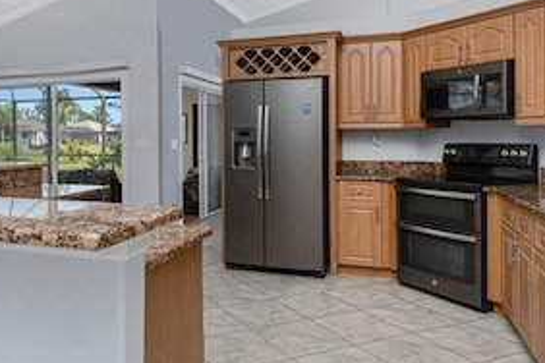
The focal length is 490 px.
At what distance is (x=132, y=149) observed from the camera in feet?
16.9

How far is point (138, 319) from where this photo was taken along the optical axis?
4.13 feet

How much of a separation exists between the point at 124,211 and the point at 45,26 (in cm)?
507

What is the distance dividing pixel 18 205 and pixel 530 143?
3871 millimetres

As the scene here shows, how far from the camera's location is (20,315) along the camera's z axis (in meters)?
1.26

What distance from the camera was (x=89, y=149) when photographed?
604cm

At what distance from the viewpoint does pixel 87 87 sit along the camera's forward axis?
5863 millimetres

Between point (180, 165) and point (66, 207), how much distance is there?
439cm

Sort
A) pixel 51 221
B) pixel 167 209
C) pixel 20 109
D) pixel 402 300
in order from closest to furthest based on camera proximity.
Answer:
1. pixel 51 221
2. pixel 167 209
3. pixel 402 300
4. pixel 20 109

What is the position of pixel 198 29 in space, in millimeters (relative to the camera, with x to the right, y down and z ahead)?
(-984, -1954, 6021)

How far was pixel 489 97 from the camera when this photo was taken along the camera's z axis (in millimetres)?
3851

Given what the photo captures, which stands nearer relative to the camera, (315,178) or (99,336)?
(99,336)

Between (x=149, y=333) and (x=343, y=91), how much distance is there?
3524 millimetres

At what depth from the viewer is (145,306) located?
1.45m

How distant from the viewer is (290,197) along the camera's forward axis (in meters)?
4.51

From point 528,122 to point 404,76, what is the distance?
3.64ft

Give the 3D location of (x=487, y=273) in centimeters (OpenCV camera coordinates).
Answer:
(144, 61, 382)

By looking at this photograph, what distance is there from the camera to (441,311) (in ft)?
12.7

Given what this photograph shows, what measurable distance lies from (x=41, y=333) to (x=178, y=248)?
1.61ft

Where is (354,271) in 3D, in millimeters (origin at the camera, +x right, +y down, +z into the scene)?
(676, 780, 4693)

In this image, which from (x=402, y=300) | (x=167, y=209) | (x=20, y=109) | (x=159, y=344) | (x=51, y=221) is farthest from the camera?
(x=20, y=109)

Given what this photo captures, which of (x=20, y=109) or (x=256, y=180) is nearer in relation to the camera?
(x=256, y=180)

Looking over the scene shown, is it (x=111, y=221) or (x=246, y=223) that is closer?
(x=111, y=221)
